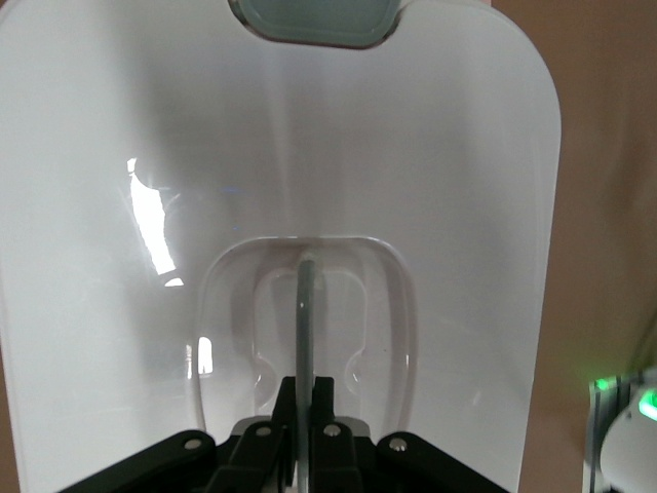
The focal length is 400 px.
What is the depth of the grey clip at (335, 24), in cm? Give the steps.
Actual size ≈ 8.1 cm
Edge pixels: (243, 24), (396, 24)
Size in pixels = 396 − 243 = 153 px
Distance = focal length × actual size / size in pixels = 400 × 8.1 / 153 = 21.2 cm
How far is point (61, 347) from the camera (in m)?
0.207
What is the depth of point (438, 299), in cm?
25.6
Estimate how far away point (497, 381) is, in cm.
28.1
